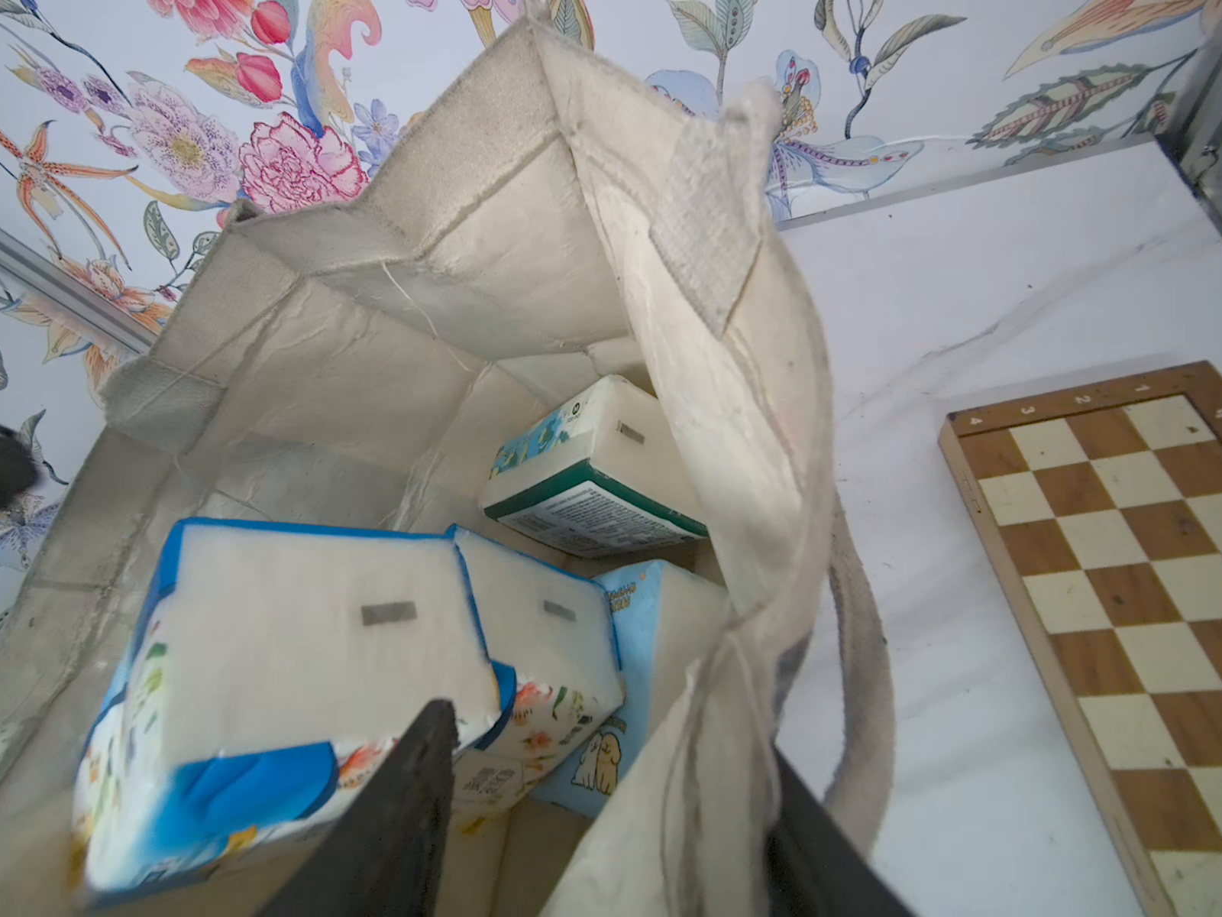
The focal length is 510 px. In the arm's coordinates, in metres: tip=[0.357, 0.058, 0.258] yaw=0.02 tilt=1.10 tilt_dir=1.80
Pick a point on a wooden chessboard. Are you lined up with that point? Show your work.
Wooden chessboard: pixel (1149, 596)
Spot straight below the gripper: (744, 789)
Offset right in the picture: about 0.198 m
Offset up in the picture: about 0.069 m
Picture right, in the arm's axes = (cos(yaw), sin(yaw)) = (cos(0.02), sin(0.02)) = (1.000, 0.020)
Picture up, in the arm's axes = (-sin(yaw), cos(yaw)) = (-0.020, 1.000)
Move = offset right * picture right + offset up * picture up = 0.198 * (1.000, 0.020) + 0.069 * (-0.020, 1.000) = (0.197, 0.073) m
Goal = tip + move = (0.357, 0.058) + (0.197, 0.073) = (0.554, 0.131) m
Distance to move = sqrt(0.197^2 + 0.073^2) = 0.210 m
Lined up (within 0.02 m)? 0.210 >= 0.02, so no
